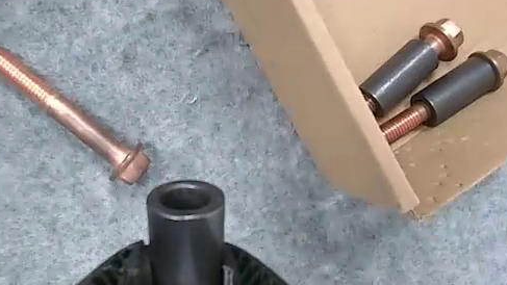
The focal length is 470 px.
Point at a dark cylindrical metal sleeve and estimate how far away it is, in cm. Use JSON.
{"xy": [186, 225], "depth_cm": 11.5}
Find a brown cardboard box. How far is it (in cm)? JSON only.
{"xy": [305, 87], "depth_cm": 17.4}
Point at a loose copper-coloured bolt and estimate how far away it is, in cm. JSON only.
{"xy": [69, 114], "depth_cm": 19.0}
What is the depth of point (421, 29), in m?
0.211
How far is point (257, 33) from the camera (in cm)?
18.5
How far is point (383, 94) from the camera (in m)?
0.205
